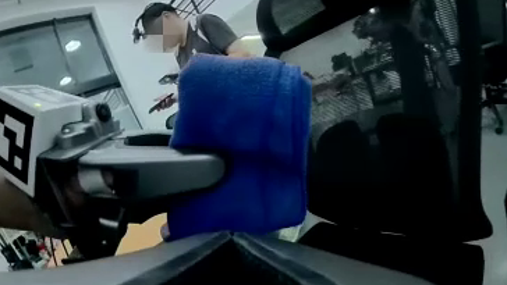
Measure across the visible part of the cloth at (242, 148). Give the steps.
True size: about 9.0 cm
Edges: (171, 146), (308, 151)
Size in pixels = sqrt((308 - 171)^2 + (151 - 146)^2) = 137 px
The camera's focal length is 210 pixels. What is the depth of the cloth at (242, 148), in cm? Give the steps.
Distance = focal length * true size / size in pixels = 210 * 9.0 / 137 = 13.8 cm
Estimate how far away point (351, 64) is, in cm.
40.3
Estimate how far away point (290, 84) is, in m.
0.116
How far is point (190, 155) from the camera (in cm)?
13.3
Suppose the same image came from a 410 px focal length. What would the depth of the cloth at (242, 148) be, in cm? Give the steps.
Distance = focal length * true size / size in pixels = 410 * 9.0 / 137 = 26.9 cm
